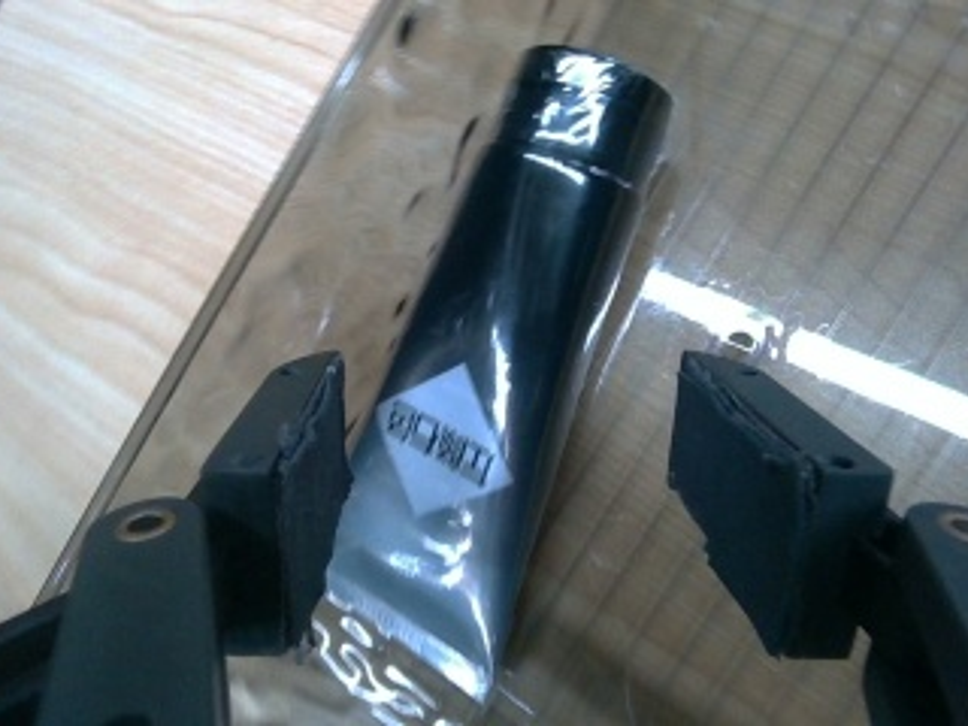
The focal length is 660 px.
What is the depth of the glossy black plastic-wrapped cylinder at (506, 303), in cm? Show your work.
Real span ≈ 14.3 cm
Opposite edges: (401, 638), (586, 53)
Span in pixels = √((586 - 401)² + (638 - 53)²) = 614 px
Distance = focal length × real span / span in pixels = 660 × 14.3 / 614 = 15.4 cm
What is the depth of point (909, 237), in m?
0.146
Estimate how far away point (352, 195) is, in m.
0.200
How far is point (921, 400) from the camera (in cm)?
14.1
